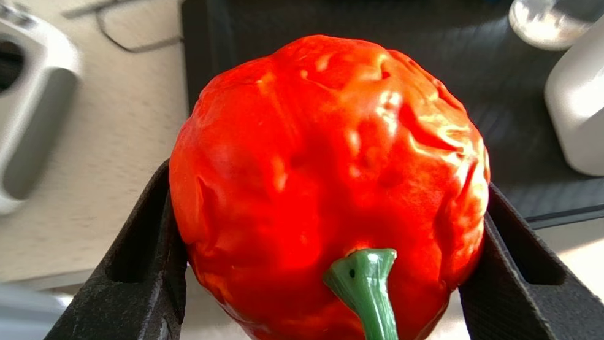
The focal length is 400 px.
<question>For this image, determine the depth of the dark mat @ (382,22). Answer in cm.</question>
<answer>37.6 centimeters.</answer>
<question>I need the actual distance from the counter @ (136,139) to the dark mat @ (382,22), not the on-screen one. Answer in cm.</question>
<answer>24.4 centimeters.</answer>
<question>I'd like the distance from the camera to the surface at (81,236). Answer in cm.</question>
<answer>30.0 centimeters.</answer>
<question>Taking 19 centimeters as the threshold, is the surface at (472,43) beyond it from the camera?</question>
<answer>Yes.</answer>
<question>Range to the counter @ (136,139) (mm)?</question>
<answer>336 millimeters.</answer>
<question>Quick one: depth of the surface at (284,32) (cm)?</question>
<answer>37.0 centimeters.</answer>
